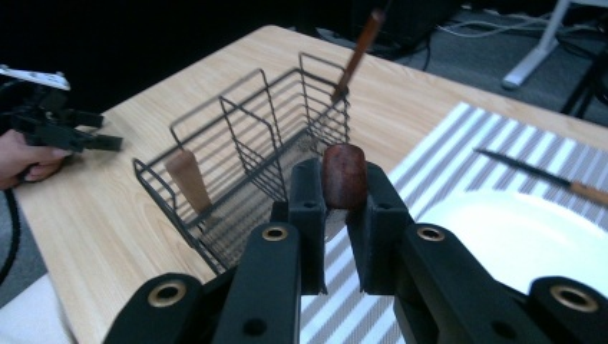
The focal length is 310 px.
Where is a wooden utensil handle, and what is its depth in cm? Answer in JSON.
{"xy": [182, 165], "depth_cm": 17.1}
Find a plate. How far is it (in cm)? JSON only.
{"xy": [531, 240], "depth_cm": 31.3}
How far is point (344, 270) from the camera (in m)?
0.321
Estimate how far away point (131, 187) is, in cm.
44.3
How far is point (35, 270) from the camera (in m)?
1.151
